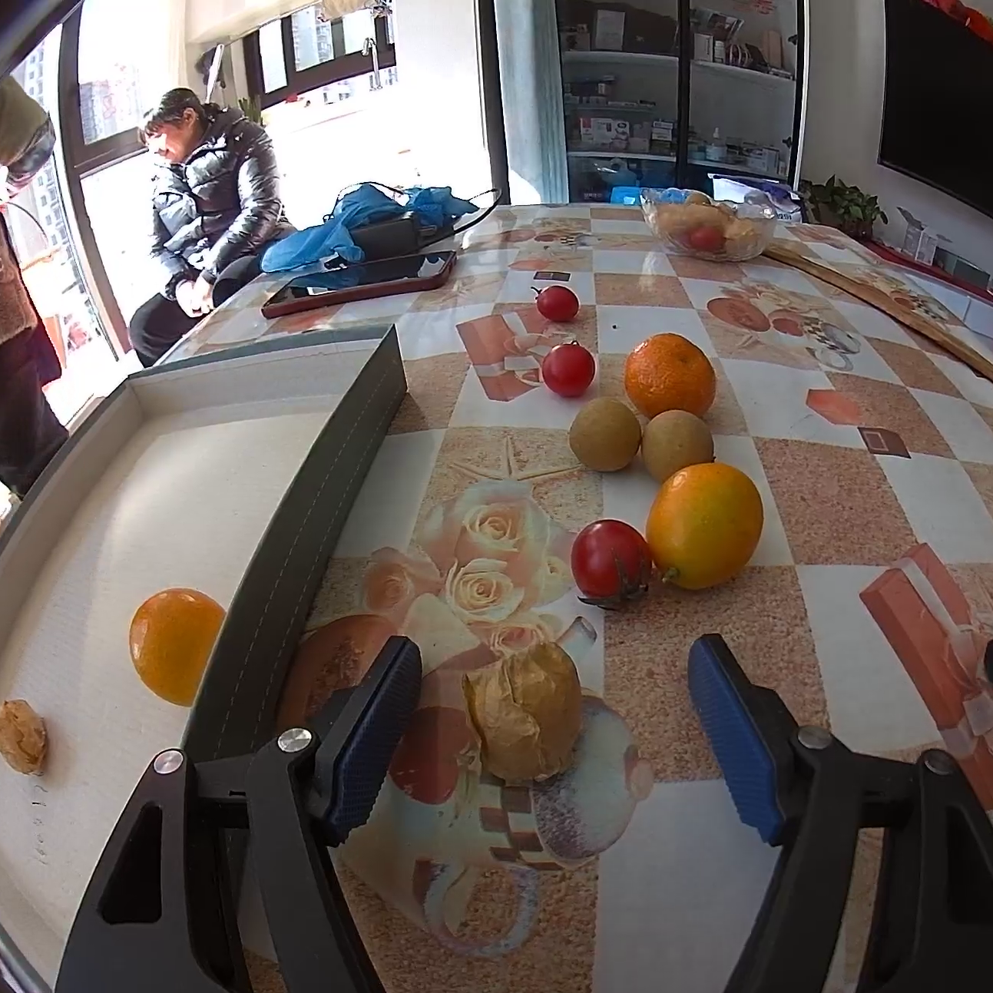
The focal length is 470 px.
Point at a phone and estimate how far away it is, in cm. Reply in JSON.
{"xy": [421, 272], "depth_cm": 31.3}
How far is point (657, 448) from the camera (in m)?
0.154
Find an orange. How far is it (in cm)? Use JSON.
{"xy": [707, 514], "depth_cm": 12.0}
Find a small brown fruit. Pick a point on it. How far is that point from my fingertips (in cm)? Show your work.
Where the fingertips would meet: at (552, 647), depth ≈ 13.1 cm
Small brown fruit: at (604, 435), depth ≈ 15.6 cm
Forward = object depth - fingertip depth = 15.6 - 13.1 = 2.5 cm
Right of the fingertips ≈ 1.8 cm
Down from the fingertips ≈ -6.5 cm
Distance = sqrt(forward^2 + right^2 + down^2) = sqrt(2.5^2 + 1.8^2 + (-6.5)^2) = 7.2 cm
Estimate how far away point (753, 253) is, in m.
0.329
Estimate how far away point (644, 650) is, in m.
0.124
